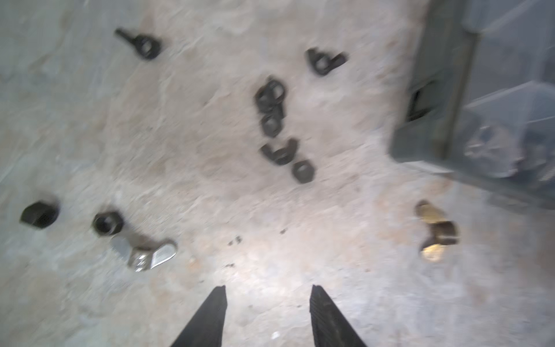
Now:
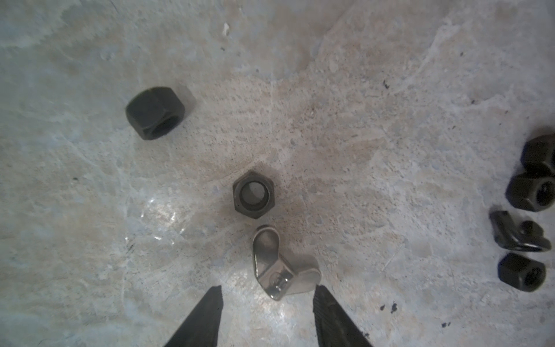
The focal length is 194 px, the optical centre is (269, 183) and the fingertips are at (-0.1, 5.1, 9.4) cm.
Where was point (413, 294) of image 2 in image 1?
[246, 224]
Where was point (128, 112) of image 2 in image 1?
[23, 221]
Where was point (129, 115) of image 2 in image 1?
[23, 223]
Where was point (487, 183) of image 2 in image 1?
[246, 136]
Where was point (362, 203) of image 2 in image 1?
[177, 192]
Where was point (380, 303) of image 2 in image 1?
[227, 241]
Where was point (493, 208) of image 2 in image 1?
[262, 146]
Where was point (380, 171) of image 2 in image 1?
[175, 170]
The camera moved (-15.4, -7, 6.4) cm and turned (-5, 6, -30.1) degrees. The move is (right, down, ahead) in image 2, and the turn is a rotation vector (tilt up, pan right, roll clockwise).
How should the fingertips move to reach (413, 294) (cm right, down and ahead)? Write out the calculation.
Same point in image 1: (246, 224)
Lens distortion: small
Without the rotation = (246, 224) rotated by (5, -6, 30.1) degrees = (213, 186)
Shift in x = 213 - 413 = -200 px
Pixels from centre = 213 - 269 = -56 px
Depth = (focal length * move right - pixels from centre * move ahead) / shift = (194 * (-15.4) - (-56) * 6.4) / (-200) = (-2987.6 - (-358.4)) / (-200) = -2629.2 / (-200) = 13.1 cm
Right of the camera: about 9.8 cm
Down from the camera: about 7.0 cm
Offset = (right, down, depth) - fingertips = (9.8, 7.0, 13.1) - (-0.1, 5.1, 9.4) = (9.9, 1.9, 3.7) cm
Is that point where the fingertips would close? no
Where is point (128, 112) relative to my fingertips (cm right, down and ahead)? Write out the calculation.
Same point in image 1: (23, 221)
Lens distortion: small
Without the rotation = (23, 221) rotated by (5, -6, 30.1) degrees = (-21, 53)
Shift in x = -21 - 128 = -149 px
Pixels from centre = -21 - 269 = -290 px
Depth = (focal length * move right - pixels from centre * move ahead) / shift = (194 * (-15.4) - (-290) * 6.4) / (-149) = (-2987.6 - (-1856)) / (-149) = -1131.6 / (-149) = 7.6 cm
Right of the camera: about -5.5 cm
Down from the camera: about -2.6 cm
Offset = (right, down, depth) - fingertips = (-5.5, -2.6, 7.6) - (-0.1, 5.1, 9.4) = (-5.4, -7.7, -1.8) cm
Is that point where the fingertips would close? no
